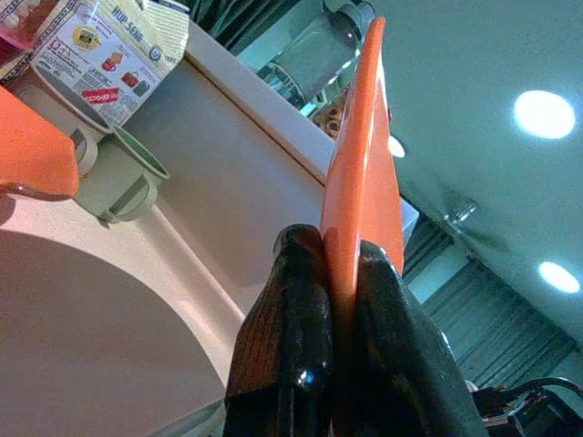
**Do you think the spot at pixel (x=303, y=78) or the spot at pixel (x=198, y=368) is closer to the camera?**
the spot at pixel (x=198, y=368)

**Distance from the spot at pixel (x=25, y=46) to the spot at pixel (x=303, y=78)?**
about 16.6 in

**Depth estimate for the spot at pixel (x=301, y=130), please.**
about 16.6 in

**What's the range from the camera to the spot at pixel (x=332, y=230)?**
about 3.0 in

